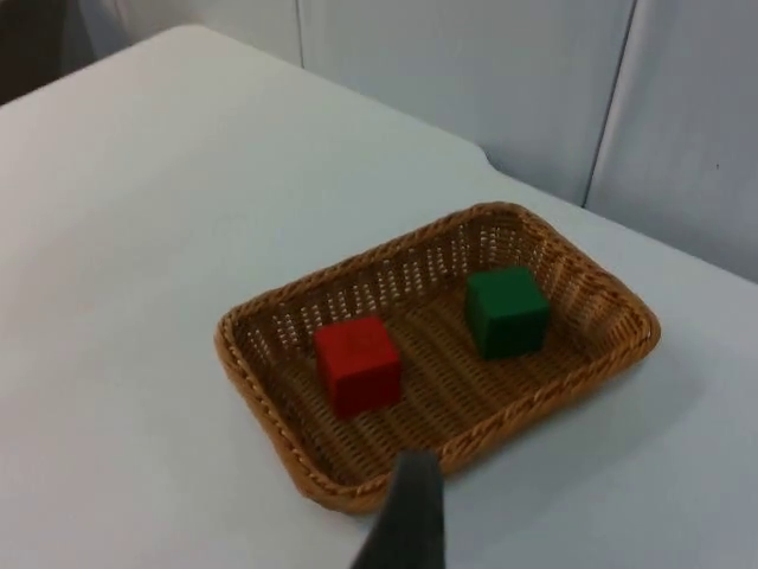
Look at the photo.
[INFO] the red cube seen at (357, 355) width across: 2.3 in
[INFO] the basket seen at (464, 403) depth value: 21.4 in
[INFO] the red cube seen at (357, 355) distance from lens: 20.0 in
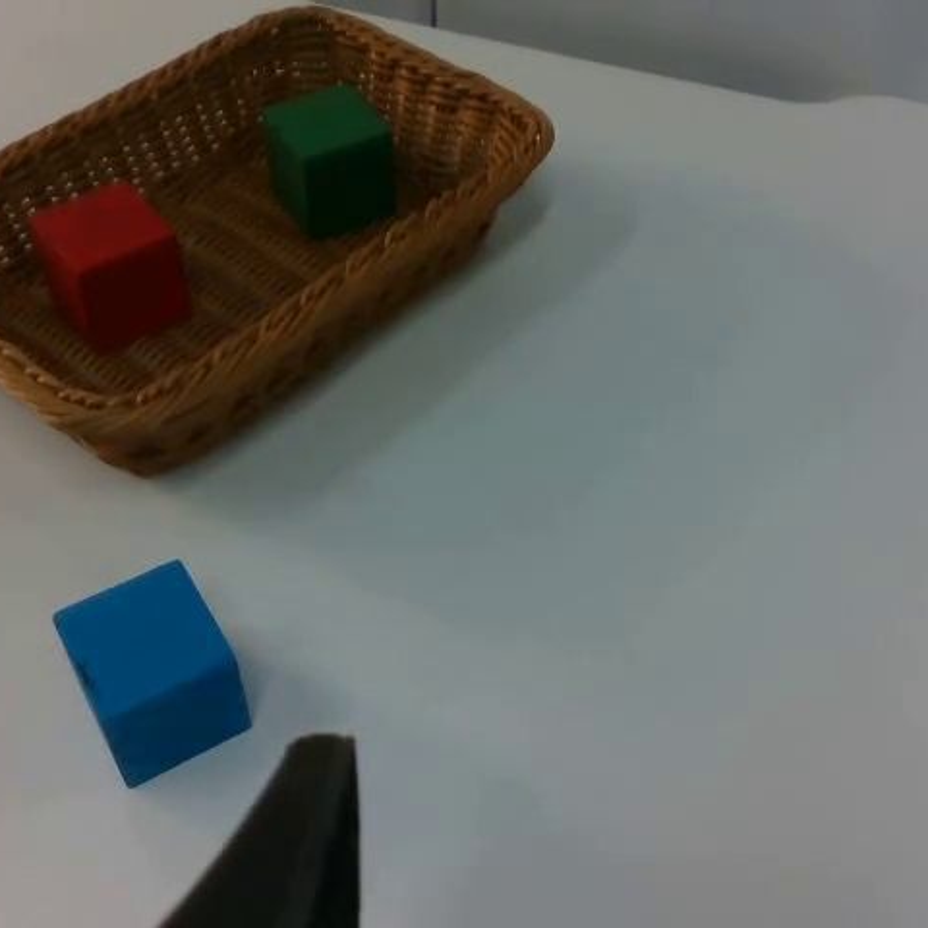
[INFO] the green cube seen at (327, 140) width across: 2.5 in
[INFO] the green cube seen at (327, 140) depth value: 22.5 in
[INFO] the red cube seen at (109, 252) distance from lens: 20.4 in
